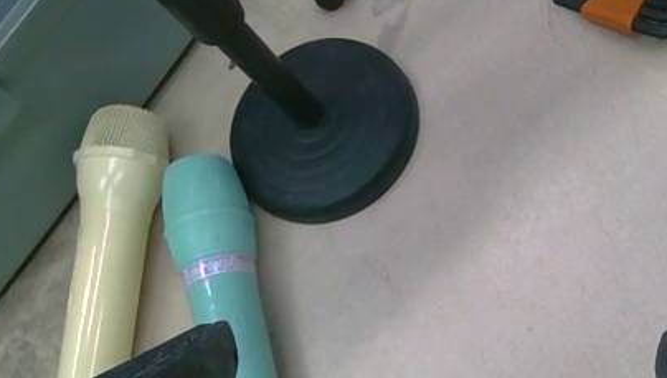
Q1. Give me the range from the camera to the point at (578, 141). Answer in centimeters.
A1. about 35.3 cm

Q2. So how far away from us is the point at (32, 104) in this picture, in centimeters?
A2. about 40.9 cm

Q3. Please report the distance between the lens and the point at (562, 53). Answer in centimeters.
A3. about 37.5 cm

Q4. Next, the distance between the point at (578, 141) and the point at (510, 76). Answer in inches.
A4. about 2.2 in

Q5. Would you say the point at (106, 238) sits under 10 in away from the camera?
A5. no

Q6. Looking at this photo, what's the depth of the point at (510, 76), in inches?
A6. about 15.1 in

